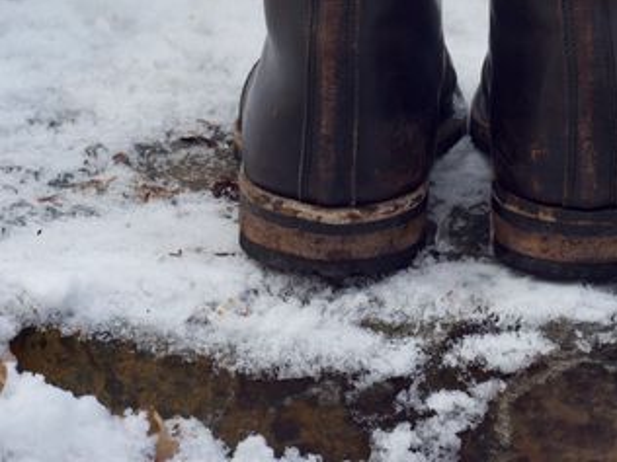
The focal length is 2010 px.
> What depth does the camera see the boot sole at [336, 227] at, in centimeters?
97.4 centimeters
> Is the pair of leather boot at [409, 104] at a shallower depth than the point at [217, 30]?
Yes
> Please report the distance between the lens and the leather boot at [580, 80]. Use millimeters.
970 millimeters
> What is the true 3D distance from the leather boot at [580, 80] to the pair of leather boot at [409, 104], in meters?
0.088 meters
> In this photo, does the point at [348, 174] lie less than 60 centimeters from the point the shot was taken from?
No
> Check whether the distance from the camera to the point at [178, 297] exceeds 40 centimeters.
Yes
